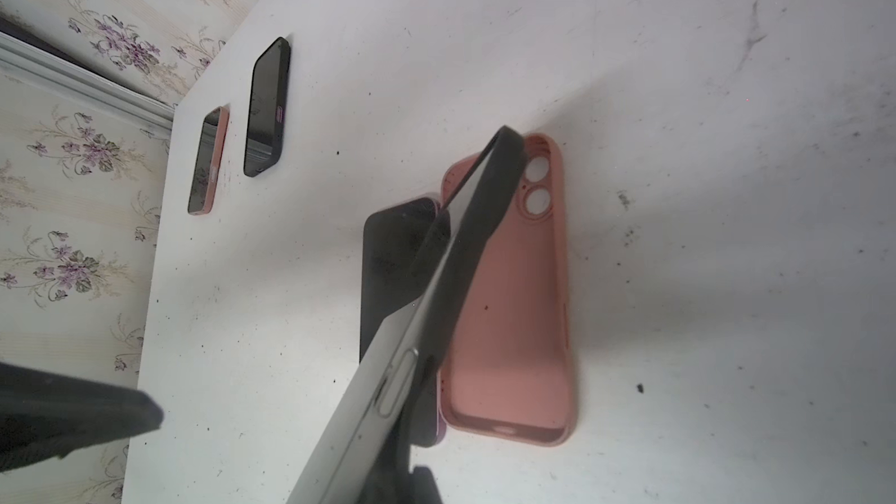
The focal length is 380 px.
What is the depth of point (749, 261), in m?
0.147
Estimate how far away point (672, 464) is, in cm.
15.2
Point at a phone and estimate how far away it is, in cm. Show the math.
Location: (273, 65)
Edges: (261, 172), (273, 42)
Apparent size = √((273 − 261)² + (172 − 42)²) = 131 px
Actual size ≈ 15.6 cm
Depth = focal length × actual size ÷ apparent size = 380 × 15.6 ÷ 131 = 45.3 cm
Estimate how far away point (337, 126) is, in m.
0.359
